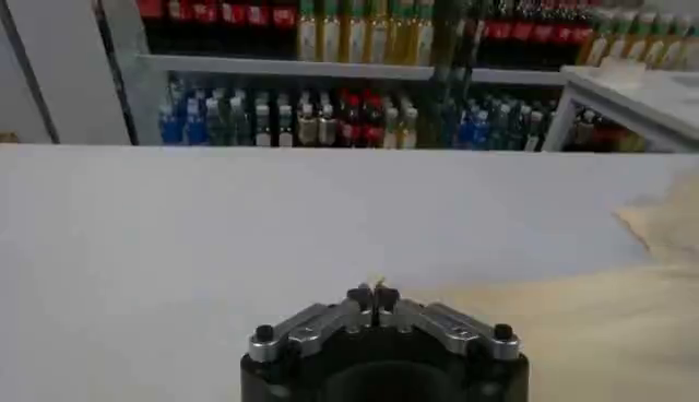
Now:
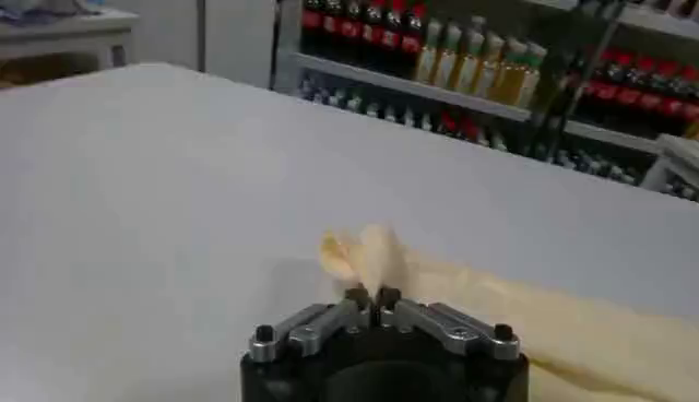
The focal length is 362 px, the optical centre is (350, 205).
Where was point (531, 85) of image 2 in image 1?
[427, 39]
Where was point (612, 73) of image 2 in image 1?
[503, 10]
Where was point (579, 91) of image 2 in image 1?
[477, 35]
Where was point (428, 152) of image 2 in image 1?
[334, 187]
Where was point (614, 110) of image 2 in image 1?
[512, 49]
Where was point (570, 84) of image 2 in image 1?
[467, 29]
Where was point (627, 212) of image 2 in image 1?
[593, 199]
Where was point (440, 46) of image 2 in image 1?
[319, 12]
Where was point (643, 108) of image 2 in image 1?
[539, 41]
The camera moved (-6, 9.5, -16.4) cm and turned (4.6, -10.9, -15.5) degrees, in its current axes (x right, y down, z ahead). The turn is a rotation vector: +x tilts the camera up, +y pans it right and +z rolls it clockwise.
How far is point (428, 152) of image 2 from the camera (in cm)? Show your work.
Same point in image 1: (334, 187)
Lens distortion: small
With the camera's turn undone = (334, 187) rotated by (-4.6, 10.9, 15.5) degrees = (404, 221)
Shift in y = 221 − 152 = 69 px
Pixels from centre = 221 − 205 = 16 px
Depth = (focal length × move down − pixels from centre × move ahead) ÷ shift = (362 × 9.5 − 16 × (-16.4)) ÷ 69 = (3439 − (-262.4)) ÷ 69 = 3701.4 ÷ 69 = 53.6 cm
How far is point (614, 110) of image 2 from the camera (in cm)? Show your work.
Same point in image 1: (512, 49)
Lens distortion: small
With the camera's turn undone = (512, 49) rotated by (-4.6, 10.9, 15.5) degrees = (634, 128)
Shift in x = 634 − 614 = 20 px
Pixels from centre = 634 − 350 = 284 px
Depth = (focal length × move right − pixels from centre × move ahead) ÷ shift = (362 × (-6) − 284 × (-16.4)) ÷ 20 = (-2172 − (-4657.6)) ÷ 20 = 2485.6 ÷ 20 = 124.3 cm
